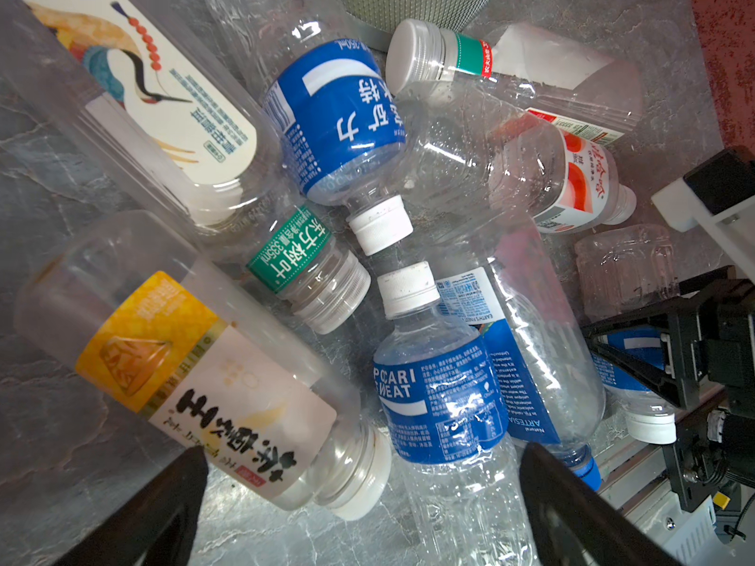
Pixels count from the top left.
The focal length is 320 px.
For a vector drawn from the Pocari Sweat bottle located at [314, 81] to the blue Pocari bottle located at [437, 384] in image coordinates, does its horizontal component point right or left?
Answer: right
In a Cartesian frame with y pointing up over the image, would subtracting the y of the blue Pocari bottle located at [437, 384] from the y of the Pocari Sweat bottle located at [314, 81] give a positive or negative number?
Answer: positive
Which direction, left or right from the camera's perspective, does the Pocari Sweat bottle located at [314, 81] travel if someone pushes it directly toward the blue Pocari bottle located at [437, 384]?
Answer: right
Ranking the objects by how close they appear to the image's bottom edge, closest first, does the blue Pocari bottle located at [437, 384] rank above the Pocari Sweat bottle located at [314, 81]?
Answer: yes
